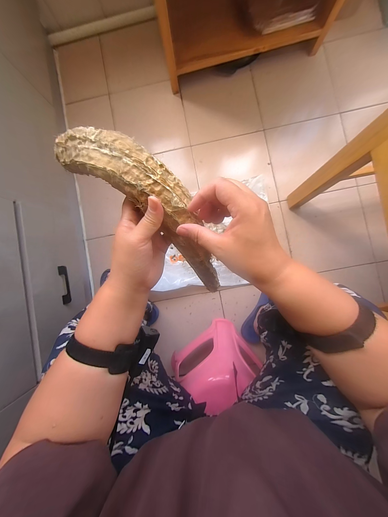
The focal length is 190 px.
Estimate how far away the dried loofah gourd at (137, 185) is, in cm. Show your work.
Edges: (54, 142), (218, 282)
Physical span ~ 29.2 cm
Span in the image = sqrt((218 - 54)**2 + (282 - 142)**2) = 216 px
Distance = focal length * physical span / span in the image = 190 * 29.2 / 216 = 25.7 cm
